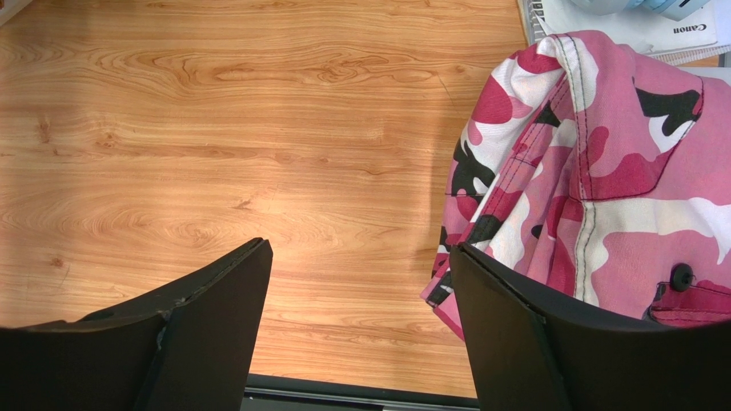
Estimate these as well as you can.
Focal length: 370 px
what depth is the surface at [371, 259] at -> 427 millimeters
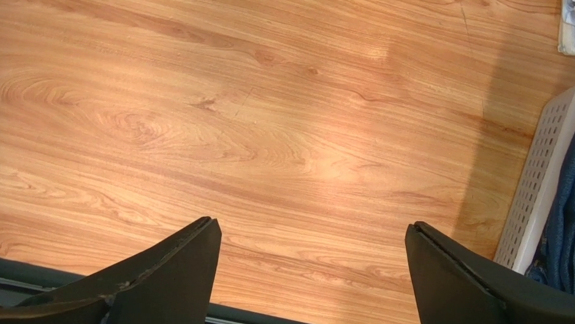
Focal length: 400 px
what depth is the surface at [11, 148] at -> 410 millimeters
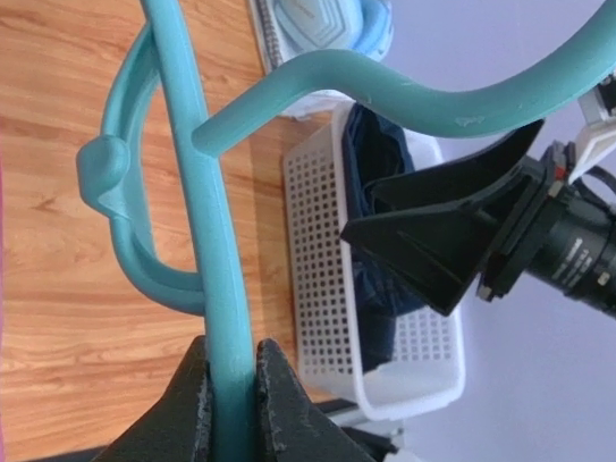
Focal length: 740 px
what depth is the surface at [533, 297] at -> 940 millimeters
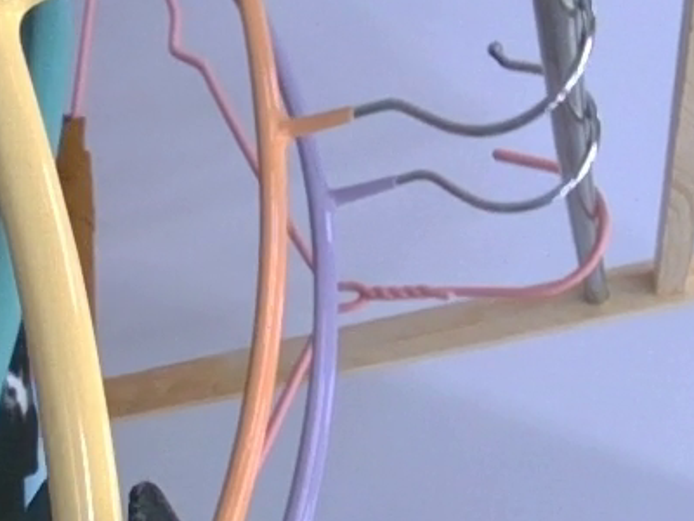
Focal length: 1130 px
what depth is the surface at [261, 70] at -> 311 millimeters
